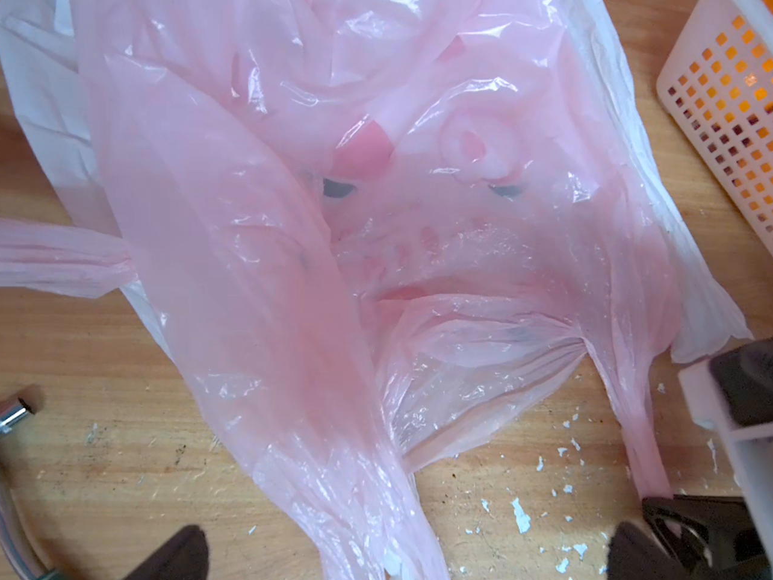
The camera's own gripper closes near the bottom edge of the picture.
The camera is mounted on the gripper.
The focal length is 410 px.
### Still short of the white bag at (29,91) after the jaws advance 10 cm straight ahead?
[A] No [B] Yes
B

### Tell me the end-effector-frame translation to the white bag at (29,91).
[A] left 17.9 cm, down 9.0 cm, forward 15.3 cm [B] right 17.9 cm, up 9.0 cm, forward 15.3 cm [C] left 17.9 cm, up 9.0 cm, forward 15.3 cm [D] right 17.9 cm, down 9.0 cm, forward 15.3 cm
C

